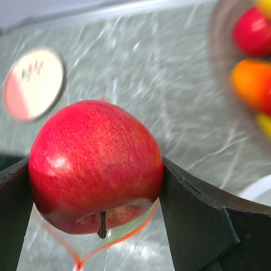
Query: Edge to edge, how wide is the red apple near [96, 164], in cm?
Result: The red apple near [96, 164]: about 7.3 cm.
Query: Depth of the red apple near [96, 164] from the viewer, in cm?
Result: 10.4 cm.
